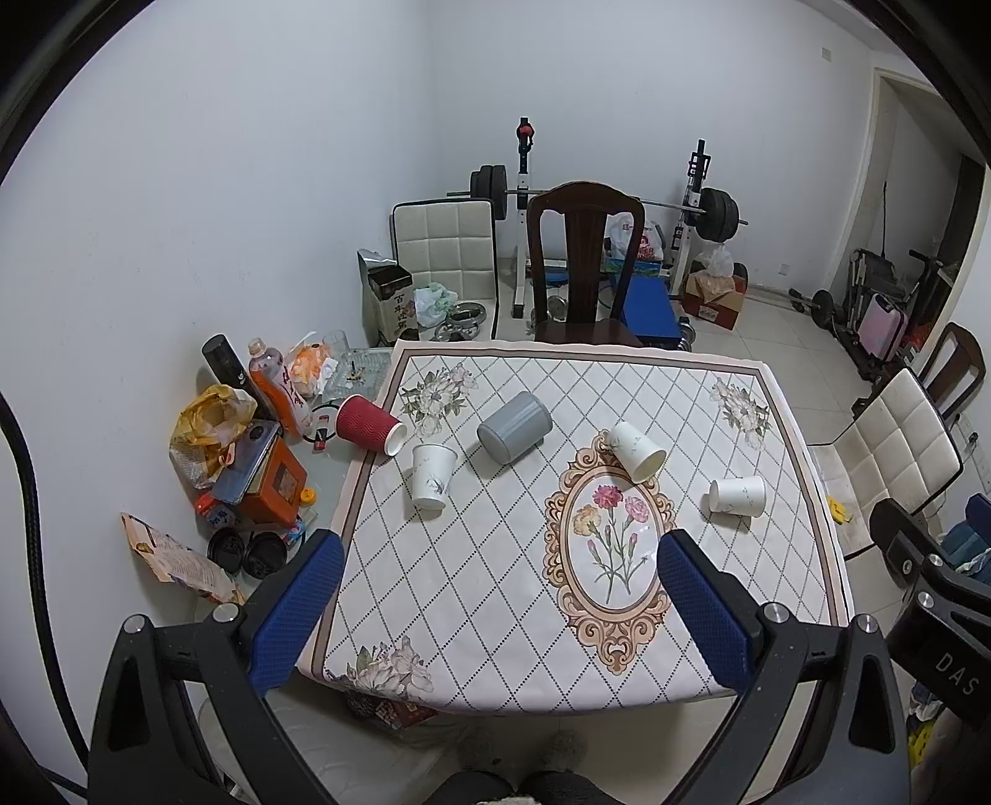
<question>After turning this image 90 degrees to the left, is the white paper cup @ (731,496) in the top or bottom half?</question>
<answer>top</answer>
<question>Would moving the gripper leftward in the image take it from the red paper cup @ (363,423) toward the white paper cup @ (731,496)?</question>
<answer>no</answer>
